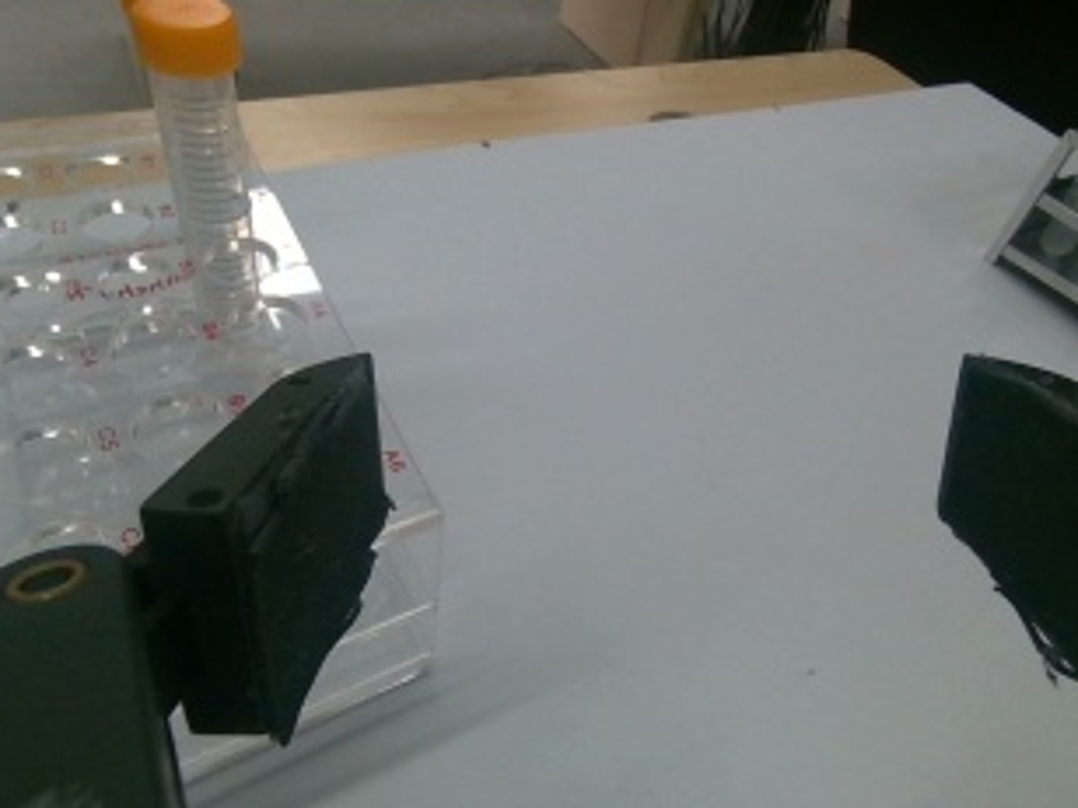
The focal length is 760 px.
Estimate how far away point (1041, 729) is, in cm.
21.5
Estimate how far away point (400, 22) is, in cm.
207.9
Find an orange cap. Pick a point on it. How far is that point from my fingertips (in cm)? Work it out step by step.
Where the fingertips would meet: at (652, 431), depth ≈ 11.2 cm
Orange cap: at (183, 29), depth ≈ 16.0 cm
Ahead = object depth − fingertip depth = 16.0 − 11.2 = 4.8 cm
Right of the fingertips ≈ -9.5 cm
Down from the fingertips ≈ -8.2 cm
Distance = √(ahead² + right² + down²) = √(4.8² + (-9.5)² + (-8.2)²) = 13.4 cm
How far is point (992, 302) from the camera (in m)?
0.364
